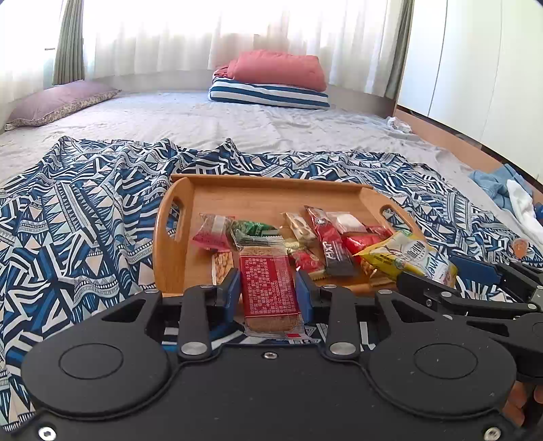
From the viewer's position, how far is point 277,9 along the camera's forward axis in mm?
1220

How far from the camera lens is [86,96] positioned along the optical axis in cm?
100.2

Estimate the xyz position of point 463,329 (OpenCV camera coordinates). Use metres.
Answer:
(0.060, 0.036, 0.055)

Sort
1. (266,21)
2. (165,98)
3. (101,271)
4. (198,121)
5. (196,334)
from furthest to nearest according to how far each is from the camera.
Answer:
(266,21) → (165,98) → (198,121) → (101,271) → (196,334)

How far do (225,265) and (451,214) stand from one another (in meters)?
0.513

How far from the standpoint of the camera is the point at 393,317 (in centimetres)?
7.3

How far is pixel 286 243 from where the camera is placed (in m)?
0.311

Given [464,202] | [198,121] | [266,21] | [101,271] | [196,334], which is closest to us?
[196,334]

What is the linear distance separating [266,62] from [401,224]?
46.29 inches

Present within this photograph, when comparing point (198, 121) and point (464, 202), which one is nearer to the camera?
point (464, 202)

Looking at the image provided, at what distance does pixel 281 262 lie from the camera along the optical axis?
163 millimetres

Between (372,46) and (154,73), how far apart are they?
4.875ft

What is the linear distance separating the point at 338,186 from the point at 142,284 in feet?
1.202

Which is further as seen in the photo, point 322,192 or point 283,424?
point 322,192

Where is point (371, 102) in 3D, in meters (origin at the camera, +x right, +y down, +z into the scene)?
(0.743, -0.823, 1.633)

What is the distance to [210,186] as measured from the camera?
41.0 centimetres

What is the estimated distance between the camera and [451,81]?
37.30 inches

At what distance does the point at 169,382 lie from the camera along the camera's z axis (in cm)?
4.6

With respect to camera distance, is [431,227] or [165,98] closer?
[431,227]

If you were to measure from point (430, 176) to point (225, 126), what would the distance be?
0.663 m

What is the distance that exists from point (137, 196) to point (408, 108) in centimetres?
163.0

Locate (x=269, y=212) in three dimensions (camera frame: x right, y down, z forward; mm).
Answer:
(-1, -3, 374)

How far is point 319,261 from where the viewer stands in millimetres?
280
